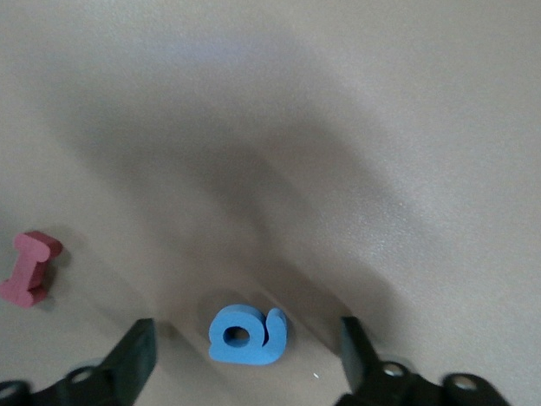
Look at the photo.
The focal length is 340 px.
> Point to a blue letter. Write "none" for anything that's not in the picture.
(246, 335)
> The point at (303, 145) — depth?
~13.5 cm
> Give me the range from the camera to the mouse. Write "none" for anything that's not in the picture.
none
> distance from camera to the point at (241, 392)?
~15.2 cm
